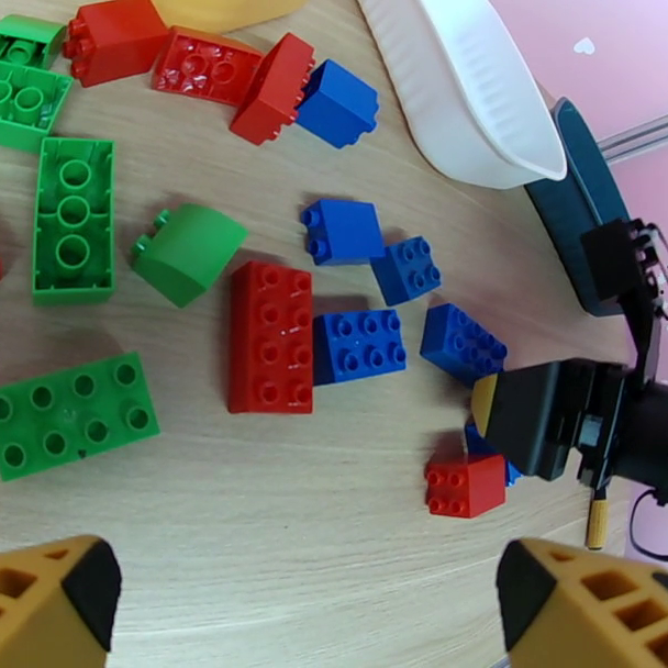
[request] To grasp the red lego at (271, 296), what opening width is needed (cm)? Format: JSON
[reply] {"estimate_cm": 3.5}
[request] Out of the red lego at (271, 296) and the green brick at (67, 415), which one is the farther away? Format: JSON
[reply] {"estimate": "red lego"}
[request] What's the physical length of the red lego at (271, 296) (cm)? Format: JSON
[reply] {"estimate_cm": 6.1}
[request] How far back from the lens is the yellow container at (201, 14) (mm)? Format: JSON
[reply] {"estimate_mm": 187}
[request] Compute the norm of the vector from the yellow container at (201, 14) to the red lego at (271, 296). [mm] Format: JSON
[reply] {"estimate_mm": 156}
